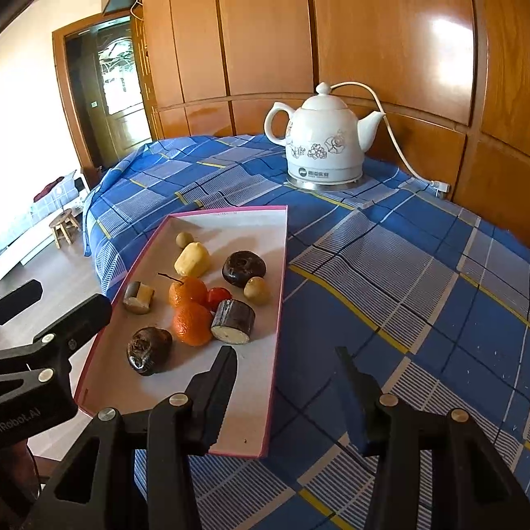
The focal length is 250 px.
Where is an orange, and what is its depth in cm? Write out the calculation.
Position in the image: (191, 321)
Edge pixels: (191, 345), (193, 301)
Span in the image = sqrt((193 - 191)^2 + (345 - 301)^2) = 44 px
Physical span: about 3.9 cm
Depth = focal length * physical span / span in the image = 250 * 3.9 / 44 = 22.2 cm
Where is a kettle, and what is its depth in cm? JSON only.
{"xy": [325, 142], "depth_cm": 36.0}
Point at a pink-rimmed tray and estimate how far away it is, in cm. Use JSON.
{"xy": [108, 381], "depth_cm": 19.6}
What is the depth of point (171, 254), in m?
0.321
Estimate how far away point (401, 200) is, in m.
0.389
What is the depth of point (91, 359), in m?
0.190
